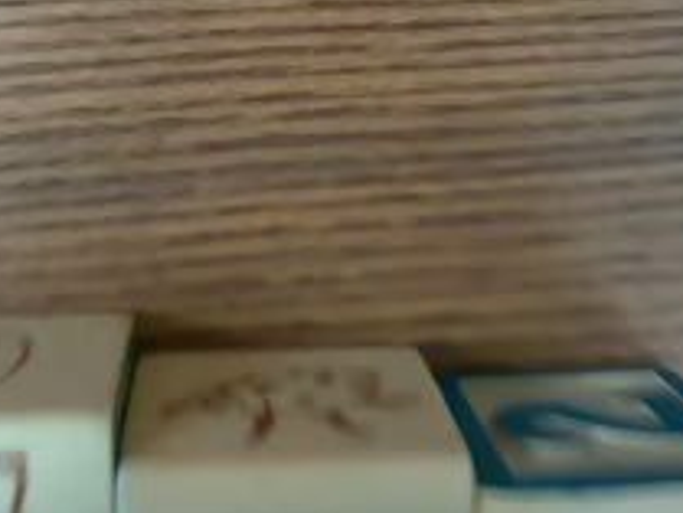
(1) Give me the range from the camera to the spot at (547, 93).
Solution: 4.5 inches.
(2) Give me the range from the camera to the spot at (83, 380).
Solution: 3.8 inches.
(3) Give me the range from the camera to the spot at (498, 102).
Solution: 4.5 inches.
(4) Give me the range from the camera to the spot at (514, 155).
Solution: 4.6 inches.
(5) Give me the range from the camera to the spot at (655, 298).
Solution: 4.8 inches.
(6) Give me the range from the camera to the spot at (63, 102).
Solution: 4.3 inches.
